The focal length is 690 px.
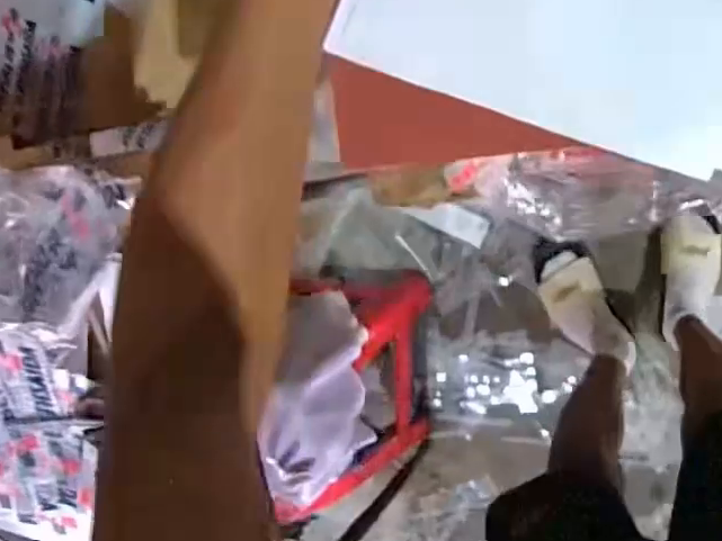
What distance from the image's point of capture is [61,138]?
0.920 meters

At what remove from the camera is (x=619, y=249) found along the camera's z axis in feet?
3.956

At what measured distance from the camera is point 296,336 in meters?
1.020

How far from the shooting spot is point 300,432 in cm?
92.0

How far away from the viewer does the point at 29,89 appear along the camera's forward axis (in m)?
0.881

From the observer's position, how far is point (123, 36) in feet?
2.715

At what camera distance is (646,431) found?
121.3cm

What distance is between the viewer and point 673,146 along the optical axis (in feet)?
1.204

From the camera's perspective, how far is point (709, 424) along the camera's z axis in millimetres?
674
